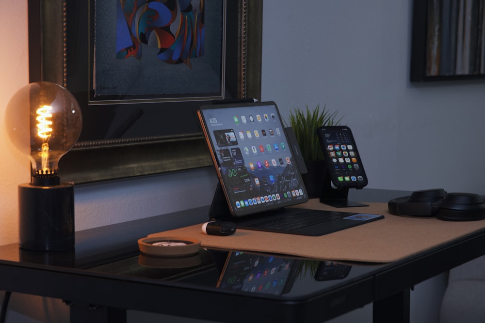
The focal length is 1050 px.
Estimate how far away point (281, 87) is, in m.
2.511
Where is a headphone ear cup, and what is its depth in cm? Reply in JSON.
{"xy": [416, 203], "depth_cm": 203.5}
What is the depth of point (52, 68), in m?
1.883
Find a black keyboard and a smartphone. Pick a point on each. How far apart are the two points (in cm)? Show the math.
Black keyboard: pixel (299, 219), depth ≈ 199.3 cm
Smartphone: pixel (342, 157), depth ≈ 225.4 cm
Gap across the image ≈ 15.9 cm
Depth gap = 225.4 - 199.3 = 26.1 cm
Straight-line distance = √(gap across the image² + depth gap²) = √(15.9² + 26.1²) = 30.6 cm
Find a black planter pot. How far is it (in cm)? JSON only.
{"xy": [314, 177], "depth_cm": 229.0}
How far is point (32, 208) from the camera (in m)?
1.739
